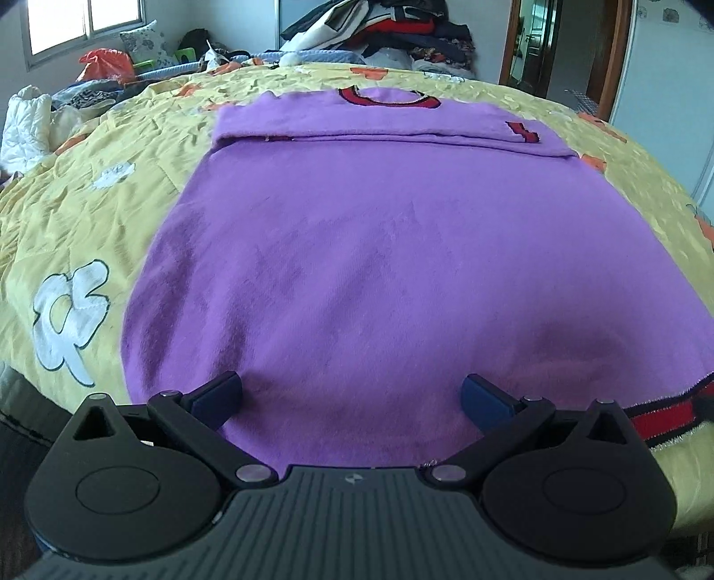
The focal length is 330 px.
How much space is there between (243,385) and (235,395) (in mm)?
13

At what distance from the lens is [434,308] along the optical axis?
6.83 inches

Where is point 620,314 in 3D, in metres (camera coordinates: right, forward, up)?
(0.183, 0.172, -0.011)

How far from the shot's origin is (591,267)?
0.20 metres

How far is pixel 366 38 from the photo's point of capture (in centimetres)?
157.9

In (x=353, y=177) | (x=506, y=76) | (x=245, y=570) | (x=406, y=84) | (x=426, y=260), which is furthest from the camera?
(x=506, y=76)

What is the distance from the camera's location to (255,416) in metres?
0.13

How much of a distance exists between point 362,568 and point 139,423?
0.250 feet

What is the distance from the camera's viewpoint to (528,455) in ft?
0.20

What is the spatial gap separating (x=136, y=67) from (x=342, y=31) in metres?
1.40

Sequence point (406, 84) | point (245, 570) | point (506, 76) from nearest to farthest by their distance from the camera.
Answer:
point (245, 570) < point (406, 84) < point (506, 76)

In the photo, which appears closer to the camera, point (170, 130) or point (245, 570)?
point (245, 570)

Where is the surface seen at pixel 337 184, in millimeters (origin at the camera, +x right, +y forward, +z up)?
(-12, 260, 93)

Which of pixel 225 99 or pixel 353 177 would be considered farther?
pixel 225 99

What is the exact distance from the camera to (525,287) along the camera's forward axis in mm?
185

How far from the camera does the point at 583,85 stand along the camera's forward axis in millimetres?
2538

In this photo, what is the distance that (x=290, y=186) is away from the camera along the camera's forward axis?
0.845ft

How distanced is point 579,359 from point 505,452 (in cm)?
12.4

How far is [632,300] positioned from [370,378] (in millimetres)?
205

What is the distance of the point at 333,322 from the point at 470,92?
65.6cm

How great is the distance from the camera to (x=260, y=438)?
5.04 inches

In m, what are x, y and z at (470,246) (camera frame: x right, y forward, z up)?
(0.079, 0.209, 0.034)

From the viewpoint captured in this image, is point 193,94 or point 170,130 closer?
point 170,130
